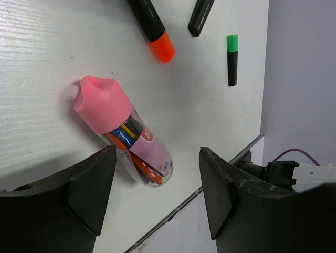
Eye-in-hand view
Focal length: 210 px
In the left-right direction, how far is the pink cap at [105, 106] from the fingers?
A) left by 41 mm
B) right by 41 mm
A)
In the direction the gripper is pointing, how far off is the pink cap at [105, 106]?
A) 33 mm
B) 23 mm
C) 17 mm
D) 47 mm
A)
